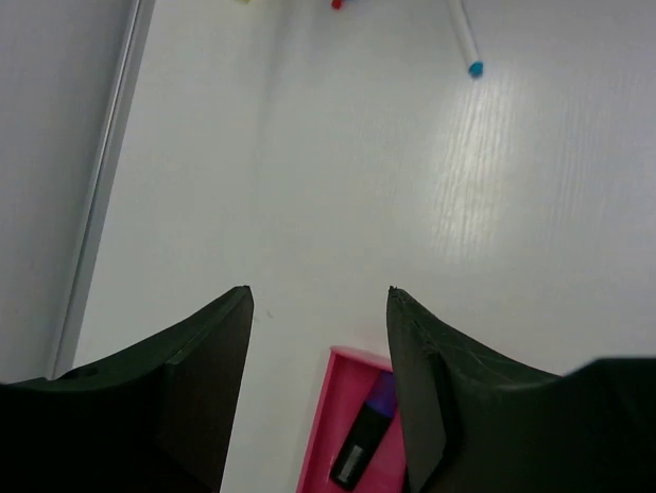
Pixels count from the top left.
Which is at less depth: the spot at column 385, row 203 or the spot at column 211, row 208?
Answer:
The nearer one is the spot at column 385, row 203.
